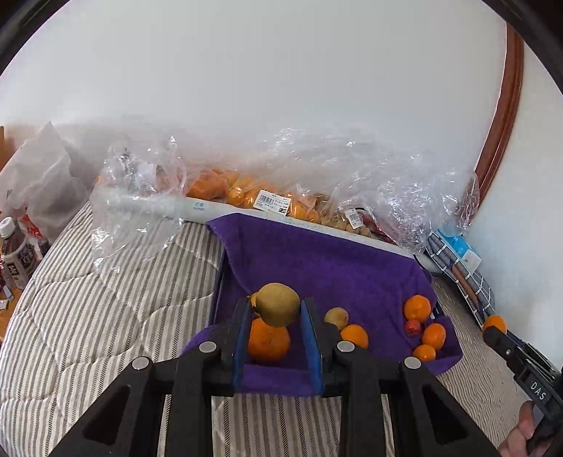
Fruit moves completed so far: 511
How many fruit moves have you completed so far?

511 fruit moves

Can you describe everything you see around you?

My dark gripper fingers are at a round, yellow-brown fruit over a purple cloth, with several orange fruits and a few brownish ones around it. Behind the cloth are clear plastic bags, some with orange fruit inside, against a plain pale wall. On the right, a person's hand is near another dark gripper with an orange fruit by its tip.

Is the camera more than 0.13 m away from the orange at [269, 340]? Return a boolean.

True

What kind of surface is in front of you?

It's a pale, ridged quilt-like cover with a purple cloth lying on it.

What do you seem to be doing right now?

I seem to be picking up or placing a round, yellow-brown fruit held between my fingers.

